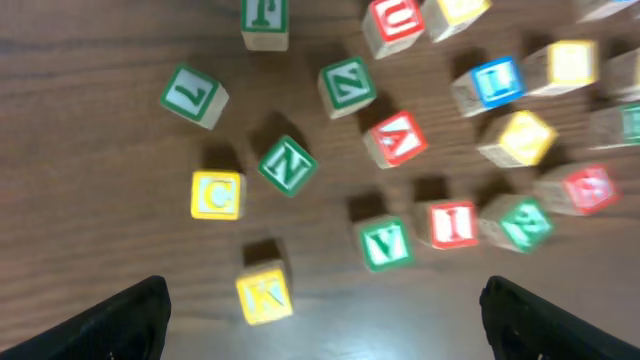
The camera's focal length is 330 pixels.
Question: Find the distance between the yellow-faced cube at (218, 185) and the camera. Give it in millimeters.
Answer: roughly 207 mm

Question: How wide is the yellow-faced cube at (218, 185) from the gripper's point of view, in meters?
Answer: roughly 0.032 m

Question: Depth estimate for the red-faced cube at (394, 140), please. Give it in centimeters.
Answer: roughly 21.8 cm

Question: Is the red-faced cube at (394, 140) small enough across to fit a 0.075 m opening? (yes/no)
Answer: yes

